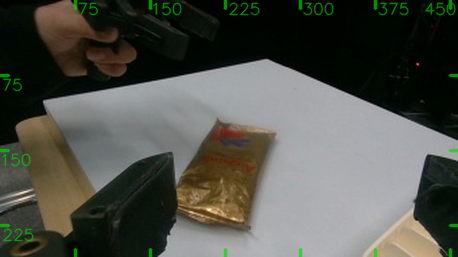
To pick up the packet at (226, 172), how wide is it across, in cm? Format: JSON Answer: {"estimate_cm": 8.3}
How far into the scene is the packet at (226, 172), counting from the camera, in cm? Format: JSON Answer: {"estimate_cm": 33.1}
